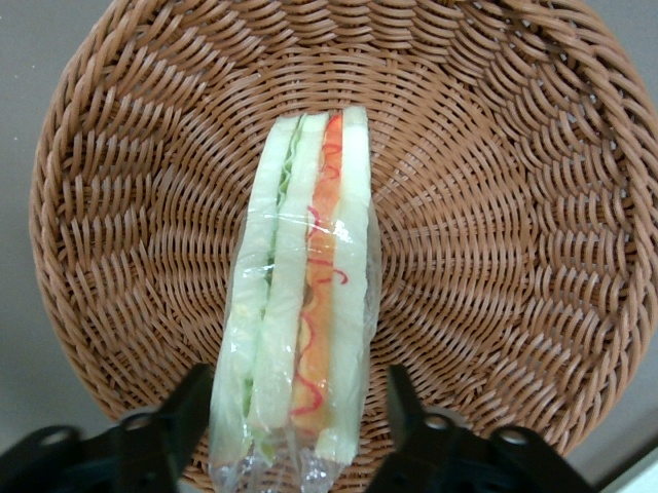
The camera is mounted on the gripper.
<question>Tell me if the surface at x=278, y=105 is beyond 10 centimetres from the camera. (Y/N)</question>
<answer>Y</answer>
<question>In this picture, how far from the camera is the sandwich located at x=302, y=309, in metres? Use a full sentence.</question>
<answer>The sandwich located at x=302, y=309 appears at a camera distance of 0.138 metres.</answer>
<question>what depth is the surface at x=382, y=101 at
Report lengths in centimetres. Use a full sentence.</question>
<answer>The distance between the lens and the surface at x=382, y=101 is 20.4 centimetres.</answer>
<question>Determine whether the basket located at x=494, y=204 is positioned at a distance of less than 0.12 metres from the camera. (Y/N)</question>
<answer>N</answer>
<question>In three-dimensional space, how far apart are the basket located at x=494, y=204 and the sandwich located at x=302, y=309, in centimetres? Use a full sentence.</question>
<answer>As the crow flies, the basket located at x=494, y=204 to the sandwich located at x=302, y=309 is 12.7 centimetres.</answer>
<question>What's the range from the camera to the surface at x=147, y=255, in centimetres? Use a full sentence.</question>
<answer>The z-distance from the camera to the surface at x=147, y=255 is 23.6 centimetres.</answer>
